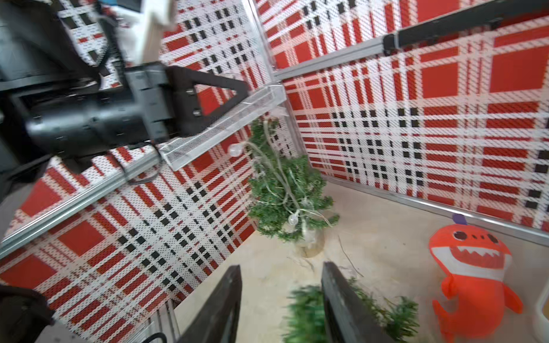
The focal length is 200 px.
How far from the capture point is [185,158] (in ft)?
1.858

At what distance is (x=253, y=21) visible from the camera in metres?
0.701

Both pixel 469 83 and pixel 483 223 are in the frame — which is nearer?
pixel 469 83

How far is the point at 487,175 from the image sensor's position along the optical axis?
1.581 ft

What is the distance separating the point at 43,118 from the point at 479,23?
0.603 meters

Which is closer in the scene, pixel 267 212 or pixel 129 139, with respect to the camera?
pixel 129 139

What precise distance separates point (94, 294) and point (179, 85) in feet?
2.259

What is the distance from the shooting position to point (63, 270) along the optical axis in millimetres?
532

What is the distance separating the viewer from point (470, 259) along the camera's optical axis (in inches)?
14.74

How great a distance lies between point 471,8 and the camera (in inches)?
12.52

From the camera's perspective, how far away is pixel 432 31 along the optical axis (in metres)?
0.366

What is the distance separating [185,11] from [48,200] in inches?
23.30

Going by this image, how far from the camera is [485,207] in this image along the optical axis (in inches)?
20.75

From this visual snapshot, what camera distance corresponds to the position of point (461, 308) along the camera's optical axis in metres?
0.364

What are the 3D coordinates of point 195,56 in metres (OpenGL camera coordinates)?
(-0.249, 0.341, -0.629)

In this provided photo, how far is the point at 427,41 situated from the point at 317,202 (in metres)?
0.405

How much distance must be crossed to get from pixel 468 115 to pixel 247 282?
719mm

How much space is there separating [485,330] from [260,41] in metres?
0.907

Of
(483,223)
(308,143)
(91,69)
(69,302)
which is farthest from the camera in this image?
(308,143)

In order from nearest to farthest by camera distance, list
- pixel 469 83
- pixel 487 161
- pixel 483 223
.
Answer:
1. pixel 469 83
2. pixel 487 161
3. pixel 483 223

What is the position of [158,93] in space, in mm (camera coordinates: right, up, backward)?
(-105, 67, -182)

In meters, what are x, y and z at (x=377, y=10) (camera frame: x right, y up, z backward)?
(0.236, 0.343, -0.441)

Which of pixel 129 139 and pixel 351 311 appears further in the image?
pixel 129 139
